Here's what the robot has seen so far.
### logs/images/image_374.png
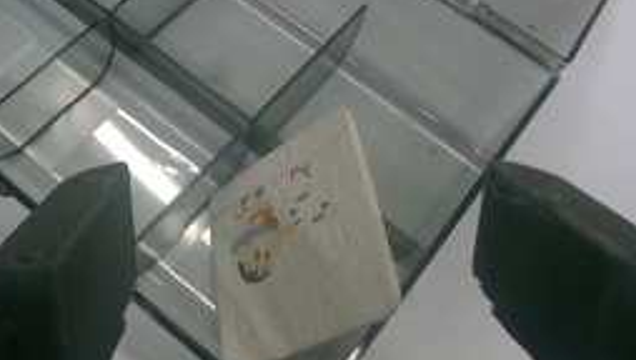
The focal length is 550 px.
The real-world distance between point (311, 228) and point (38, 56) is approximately 12.1 cm.
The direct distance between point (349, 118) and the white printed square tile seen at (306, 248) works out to 3.5 cm.
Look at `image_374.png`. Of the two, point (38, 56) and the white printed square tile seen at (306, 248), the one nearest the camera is the white printed square tile seen at (306, 248).
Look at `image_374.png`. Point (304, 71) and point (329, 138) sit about 3.7 cm from each other.
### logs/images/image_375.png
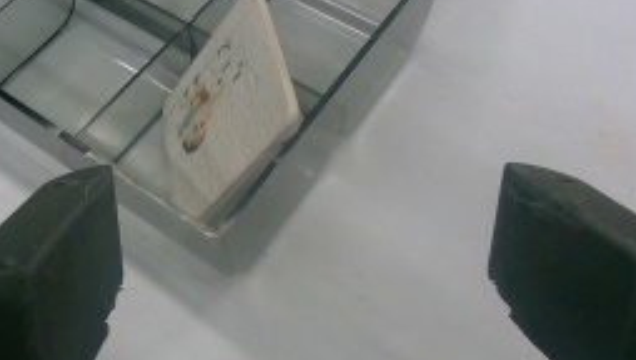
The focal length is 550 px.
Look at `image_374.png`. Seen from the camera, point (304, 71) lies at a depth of 17.1 cm.
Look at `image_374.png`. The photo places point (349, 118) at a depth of 14.1 cm.
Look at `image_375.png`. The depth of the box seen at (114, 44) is 20.5 cm.
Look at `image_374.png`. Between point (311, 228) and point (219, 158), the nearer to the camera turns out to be point (311, 228).
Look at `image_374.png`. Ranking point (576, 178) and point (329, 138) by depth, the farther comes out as point (576, 178).
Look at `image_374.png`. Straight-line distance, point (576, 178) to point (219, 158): 12.9 cm.
